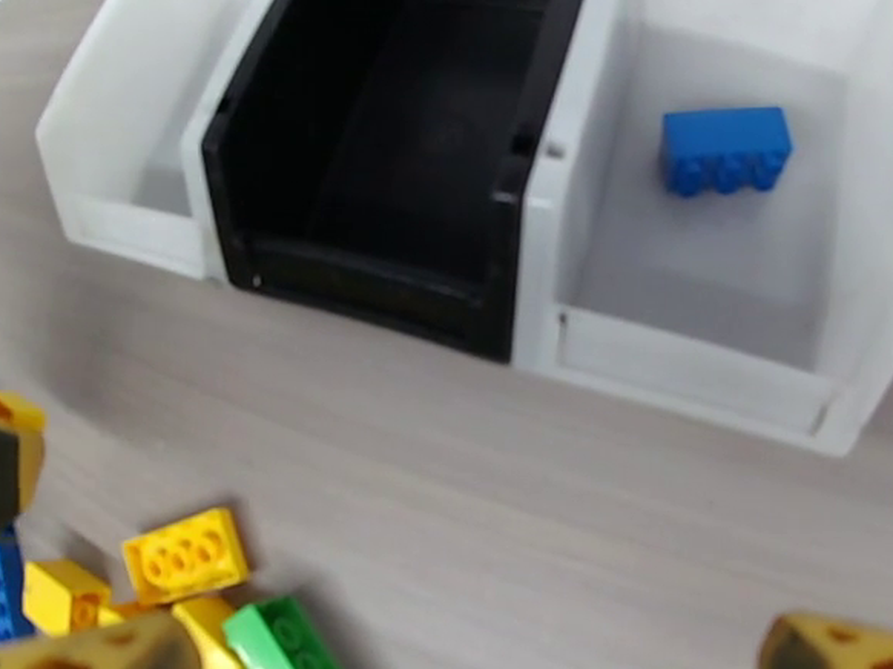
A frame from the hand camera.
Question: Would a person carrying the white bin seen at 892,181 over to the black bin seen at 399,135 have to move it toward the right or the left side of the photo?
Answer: Left.

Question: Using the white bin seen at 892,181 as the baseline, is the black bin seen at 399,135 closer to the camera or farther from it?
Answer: Farther.

